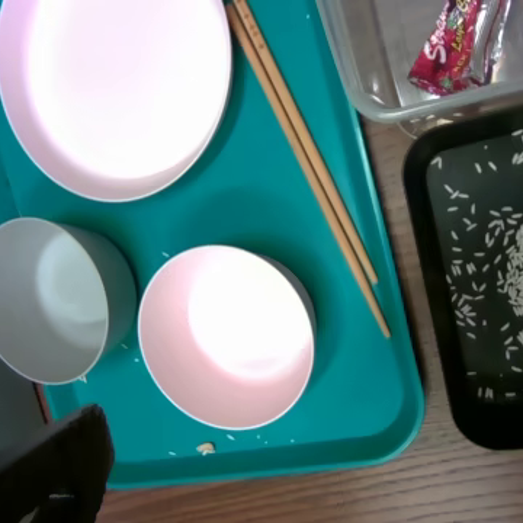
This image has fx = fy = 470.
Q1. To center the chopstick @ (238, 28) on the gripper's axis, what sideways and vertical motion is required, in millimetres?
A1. To center the chopstick @ (238, 28) on the tool axis, the gripper moves 62 millimeters left and 81 millimeters up.

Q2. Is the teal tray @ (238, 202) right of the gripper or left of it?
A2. The teal tray @ (238, 202)? left.

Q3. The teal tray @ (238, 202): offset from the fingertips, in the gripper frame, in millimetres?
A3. Shift 66 millimeters left, 28 millimeters down and 240 millimeters forward.

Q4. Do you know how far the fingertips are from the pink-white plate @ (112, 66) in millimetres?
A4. Looks like 333 millimeters.

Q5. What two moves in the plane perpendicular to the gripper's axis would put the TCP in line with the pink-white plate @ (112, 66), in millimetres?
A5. Move 159 millimeters left and 58 millimeters up.

